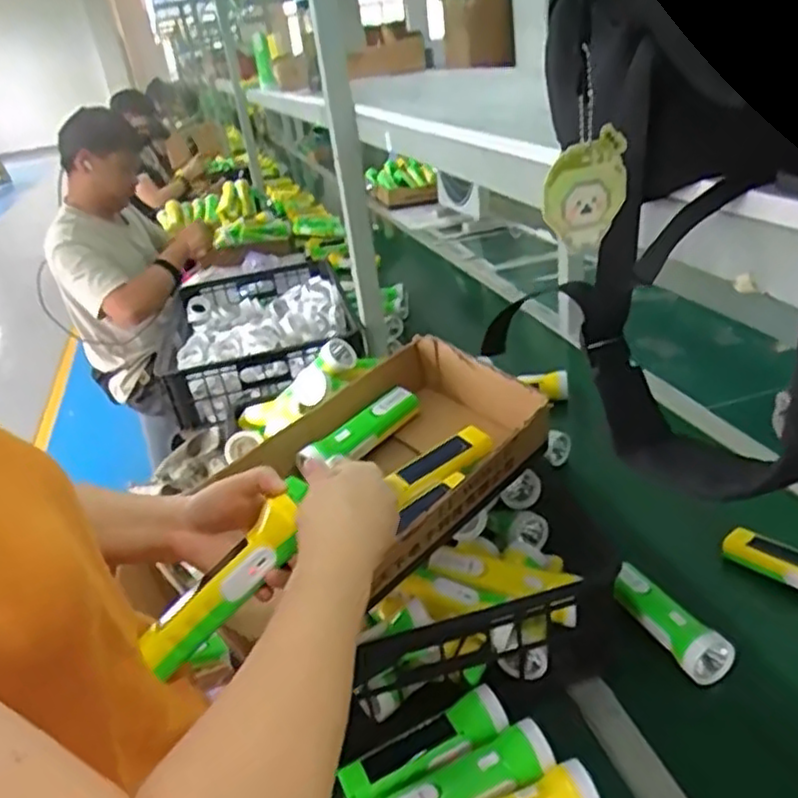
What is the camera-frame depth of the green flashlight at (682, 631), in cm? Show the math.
Opposite edges: (620, 569), (726, 675)
Real size across the view ≈ 16.8 cm
Size in the image = √((726 - 620)² + (675 - 569)²) = 150 px
Focal length ≈ 700 px
Depth = focal length × real size / size in the image = 700 × 16.8 / 150 = 78.4 cm
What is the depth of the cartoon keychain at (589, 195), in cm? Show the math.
Opposite edges: (617, 130), (557, 238)
Real size across the view ≈ 7.1 cm
Size in the image = √((617 - 557)² + (238 - 130)²) = 124 px
Depth = focal length × real size / size in the image = 700 × 7.1 / 124 = 40.1 cm
